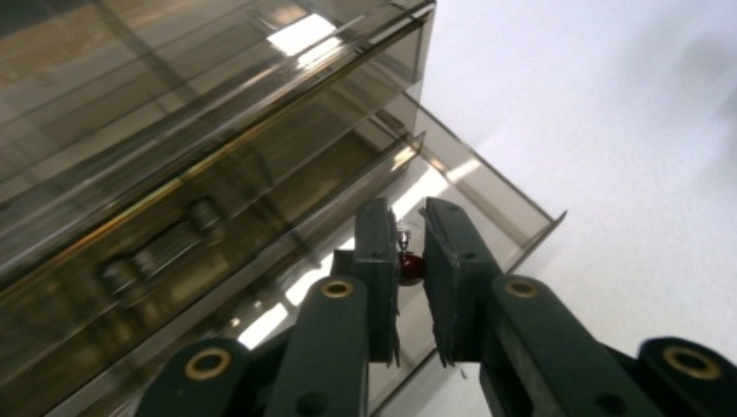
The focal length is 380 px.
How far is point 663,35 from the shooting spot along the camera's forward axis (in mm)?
288

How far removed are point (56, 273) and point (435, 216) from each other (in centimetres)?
9.4

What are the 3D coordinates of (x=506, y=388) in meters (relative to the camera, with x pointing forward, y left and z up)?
(0.069, -0.025, -0.033)

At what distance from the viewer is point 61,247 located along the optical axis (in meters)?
0.088

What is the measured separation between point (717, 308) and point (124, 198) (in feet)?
0.835

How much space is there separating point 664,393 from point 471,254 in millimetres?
37

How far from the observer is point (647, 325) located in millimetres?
180

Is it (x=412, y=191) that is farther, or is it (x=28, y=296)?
(x=412, y=191)

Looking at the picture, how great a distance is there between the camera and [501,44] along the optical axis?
0.279 metres

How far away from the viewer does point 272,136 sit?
11.3 centimetres

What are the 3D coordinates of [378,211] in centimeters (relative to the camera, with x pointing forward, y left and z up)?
(10.2, -0.2, -0.1)

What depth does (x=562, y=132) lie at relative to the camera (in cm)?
23.8

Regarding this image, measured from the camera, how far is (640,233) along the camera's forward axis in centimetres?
20.4

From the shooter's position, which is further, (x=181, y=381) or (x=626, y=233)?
(x=626, y=233)

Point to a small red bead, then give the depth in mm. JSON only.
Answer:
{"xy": [411, 266], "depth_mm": 100}

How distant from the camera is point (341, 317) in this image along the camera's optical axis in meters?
0.065

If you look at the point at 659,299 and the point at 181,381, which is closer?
the point at 181,381

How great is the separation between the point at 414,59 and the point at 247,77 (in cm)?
6.3
